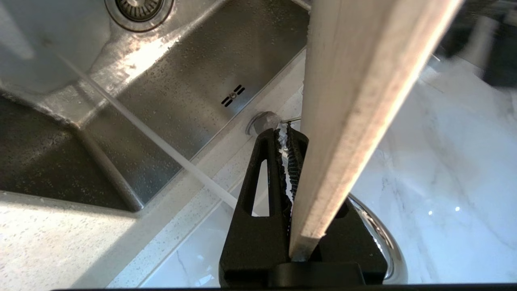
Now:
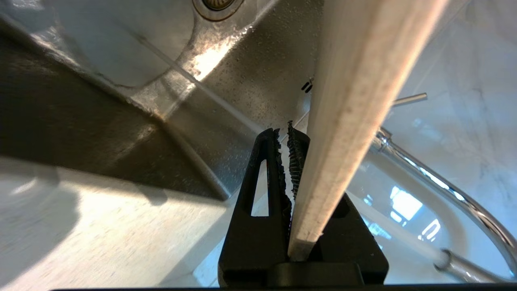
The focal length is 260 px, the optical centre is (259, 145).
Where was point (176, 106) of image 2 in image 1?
[94, 114]
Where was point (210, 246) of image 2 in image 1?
[123, 259]
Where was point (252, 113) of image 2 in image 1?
[170, 124]
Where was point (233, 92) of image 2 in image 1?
[153, 102]
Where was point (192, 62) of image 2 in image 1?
[110, 70]
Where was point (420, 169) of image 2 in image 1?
hidden
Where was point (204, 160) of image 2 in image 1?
[119, 170]
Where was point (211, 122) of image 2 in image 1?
[130, 131]
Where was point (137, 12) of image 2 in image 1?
[40, 14]
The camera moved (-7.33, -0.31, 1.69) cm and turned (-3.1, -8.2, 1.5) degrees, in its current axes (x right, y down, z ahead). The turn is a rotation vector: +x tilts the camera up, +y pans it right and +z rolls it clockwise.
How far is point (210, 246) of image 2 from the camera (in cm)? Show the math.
In image 1: (123, 259)
Lens distortion: small
Corrected for the turn = (123, 259) rotated by (3.1, 8.2, -1.5) degrees = (172, 239)
Shift in x = 172 - 210 = -38 px
Pixels from centre = 172 - 259 = -87 px
Depth = (focal length · move right - pixels from centre · move ahead) / shift = (260 · (-7.33) - (-87) · 1.69) / (-38) = (-1905.8 - (-147.03)) / (-38) = -1758.77 / (-38) = 46.3 cm
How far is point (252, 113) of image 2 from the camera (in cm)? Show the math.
In image 1: (170, 124)
Lens distortion: small
Corrected for the turn = (170, 124) rotated by (3.1, 8.2, -1.5) degrees = (209, 113)
Shift in x = 209 - 252 = -43 px
Pixels from centre = 209 - 259 = -50 px
Depth = (focal length · move right - pixels from centre · move ahead) / shift = (260 · (-7.33) - (-50) · 1.69) / (-43) = (-1905.8 - (-84.5)) / (-43) = -1821.3 / (-43) = 42.4 cm
